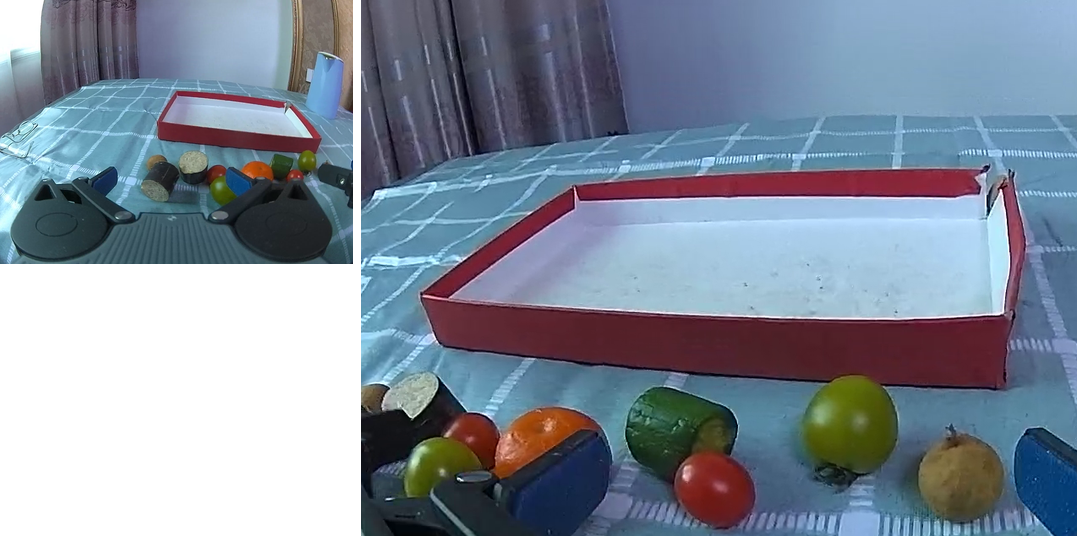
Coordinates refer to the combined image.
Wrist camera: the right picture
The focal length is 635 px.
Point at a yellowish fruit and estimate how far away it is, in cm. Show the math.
Pixel: (959, 476)
Edge pixels: (936, 517), (983, 441)
Size in the image = sqrt((983 - 936)^2 + (517 - 441)^2) = 89 px
Real size ≈ 2.9 cm
Distance = focal length * real size / size in the image = 635 * 2.9 / 89 = 20.7 cm
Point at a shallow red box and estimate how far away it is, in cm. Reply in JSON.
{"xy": [727, 344], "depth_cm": 27.1}
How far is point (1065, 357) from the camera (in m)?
0.272
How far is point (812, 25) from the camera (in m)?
1.196
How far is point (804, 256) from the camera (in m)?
0.387
